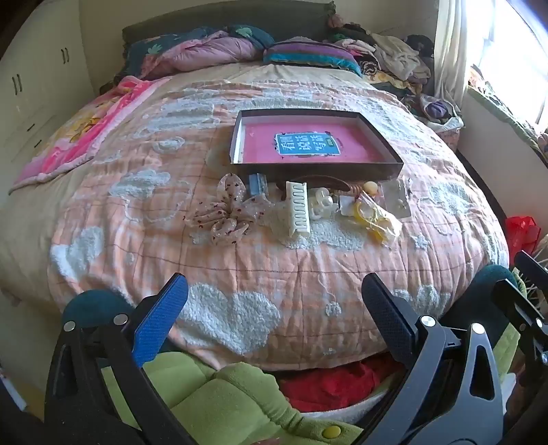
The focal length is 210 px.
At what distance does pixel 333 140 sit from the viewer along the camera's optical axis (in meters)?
0.415

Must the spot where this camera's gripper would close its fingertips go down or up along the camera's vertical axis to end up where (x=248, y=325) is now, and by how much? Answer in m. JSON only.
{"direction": "down", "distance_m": 0.089}

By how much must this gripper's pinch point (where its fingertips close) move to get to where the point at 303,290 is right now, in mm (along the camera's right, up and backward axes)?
(36, -50, -105)

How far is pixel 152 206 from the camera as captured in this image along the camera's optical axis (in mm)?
301

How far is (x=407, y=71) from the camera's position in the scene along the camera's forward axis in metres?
1.145

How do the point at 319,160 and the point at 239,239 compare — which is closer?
the point at 239,239

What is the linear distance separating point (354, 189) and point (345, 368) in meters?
0.289

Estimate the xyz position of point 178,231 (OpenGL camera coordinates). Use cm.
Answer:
(-13.3, -1.8, -27.5)

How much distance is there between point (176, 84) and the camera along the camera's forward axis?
2.749 feet

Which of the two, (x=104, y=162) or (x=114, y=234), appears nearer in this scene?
(x=114, y=234)

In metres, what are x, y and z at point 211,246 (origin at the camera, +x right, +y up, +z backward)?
(-0.080, -0.037, -0.264)

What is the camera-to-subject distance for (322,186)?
310mm

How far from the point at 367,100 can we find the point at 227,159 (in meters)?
0.618

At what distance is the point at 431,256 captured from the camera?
0.831 feet

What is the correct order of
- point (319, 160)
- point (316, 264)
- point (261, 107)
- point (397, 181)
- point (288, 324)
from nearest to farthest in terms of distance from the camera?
point (288, 324)
point (316, 264)
point (397, 181)
point (319, 160)
point (261, 107)

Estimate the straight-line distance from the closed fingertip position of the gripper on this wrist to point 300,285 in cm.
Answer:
12.1

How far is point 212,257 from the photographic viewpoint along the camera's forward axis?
0.840ft

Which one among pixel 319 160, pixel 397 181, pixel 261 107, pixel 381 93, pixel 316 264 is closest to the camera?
pixel 316 264

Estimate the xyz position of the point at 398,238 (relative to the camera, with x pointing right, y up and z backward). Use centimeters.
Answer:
(18.7, -3.1, -27.6)

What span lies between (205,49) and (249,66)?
0.333 metres

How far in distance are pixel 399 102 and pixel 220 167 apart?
2.622 feet

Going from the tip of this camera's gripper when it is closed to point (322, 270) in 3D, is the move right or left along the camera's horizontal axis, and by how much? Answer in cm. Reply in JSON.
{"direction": "right", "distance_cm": 6.0}

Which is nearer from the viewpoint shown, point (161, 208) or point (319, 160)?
point (161, 208)

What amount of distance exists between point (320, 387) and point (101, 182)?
565mm

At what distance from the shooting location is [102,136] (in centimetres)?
48.9

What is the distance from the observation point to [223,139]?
0.419m

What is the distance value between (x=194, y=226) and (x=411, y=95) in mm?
1952
